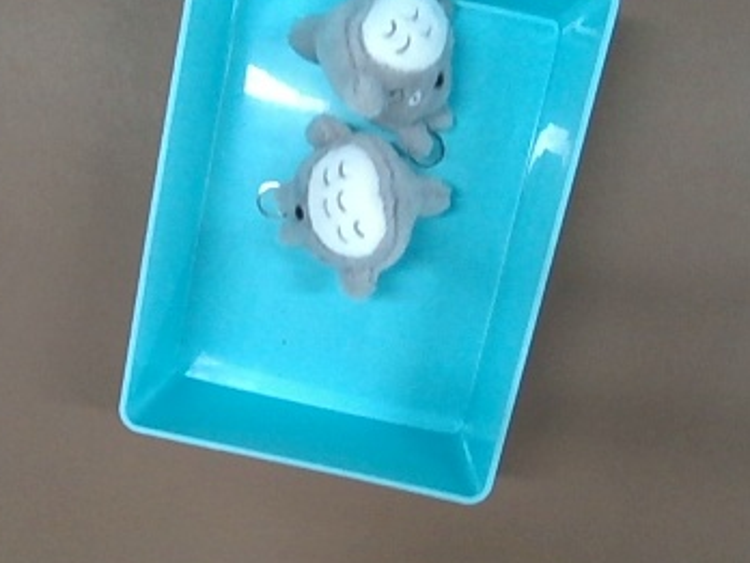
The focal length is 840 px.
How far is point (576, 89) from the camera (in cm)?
50.7
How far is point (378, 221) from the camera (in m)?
0.526
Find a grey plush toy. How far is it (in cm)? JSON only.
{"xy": [382, 48], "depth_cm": 49.7}
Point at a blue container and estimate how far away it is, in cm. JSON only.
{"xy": [253, 361], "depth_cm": 62.4}
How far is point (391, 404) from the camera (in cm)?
62.3
